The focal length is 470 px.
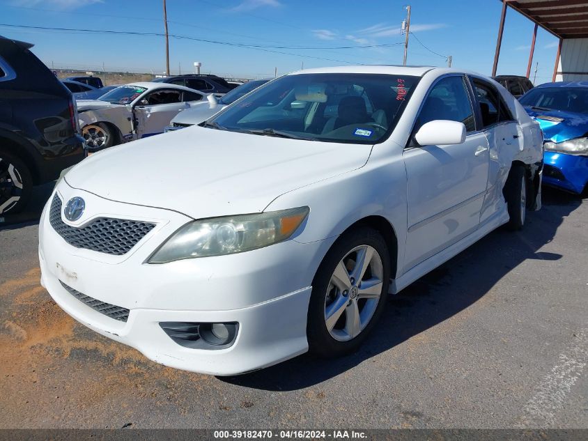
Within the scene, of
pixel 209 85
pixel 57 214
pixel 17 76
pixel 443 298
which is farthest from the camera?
pixel 209 85

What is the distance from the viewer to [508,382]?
2.50 meters

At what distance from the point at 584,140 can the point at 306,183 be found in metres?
5.16

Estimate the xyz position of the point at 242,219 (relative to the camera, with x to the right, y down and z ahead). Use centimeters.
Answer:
(-22, 0, 208)

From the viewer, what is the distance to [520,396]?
2.39 meters

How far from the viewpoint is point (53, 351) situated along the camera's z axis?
8.60ft

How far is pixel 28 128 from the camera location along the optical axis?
4615 mm

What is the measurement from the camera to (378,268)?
2735 mm

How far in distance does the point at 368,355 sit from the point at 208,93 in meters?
12.7

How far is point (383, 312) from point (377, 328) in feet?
0.58

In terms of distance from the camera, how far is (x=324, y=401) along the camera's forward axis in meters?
2.30

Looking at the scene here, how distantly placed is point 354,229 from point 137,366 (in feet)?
4.49

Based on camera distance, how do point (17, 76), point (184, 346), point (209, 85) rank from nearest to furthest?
1. point (184, 346)
2. point (17, 76)
3. point (209, 85)

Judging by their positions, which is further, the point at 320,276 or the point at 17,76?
the point at 17,76

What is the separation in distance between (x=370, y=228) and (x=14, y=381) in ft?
6.49

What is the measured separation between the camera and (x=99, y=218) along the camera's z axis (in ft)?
7.29

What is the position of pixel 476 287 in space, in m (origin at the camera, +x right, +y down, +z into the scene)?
(1.42, 0.52, 3.67)

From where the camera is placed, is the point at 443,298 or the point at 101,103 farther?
the point at 101,103

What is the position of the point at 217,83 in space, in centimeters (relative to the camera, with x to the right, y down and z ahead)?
(-253, -455, 1569)

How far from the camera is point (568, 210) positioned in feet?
19.9

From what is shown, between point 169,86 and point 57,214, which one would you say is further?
point 169,86

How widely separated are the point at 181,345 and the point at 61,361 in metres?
0.87

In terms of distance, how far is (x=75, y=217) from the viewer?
2.32 m
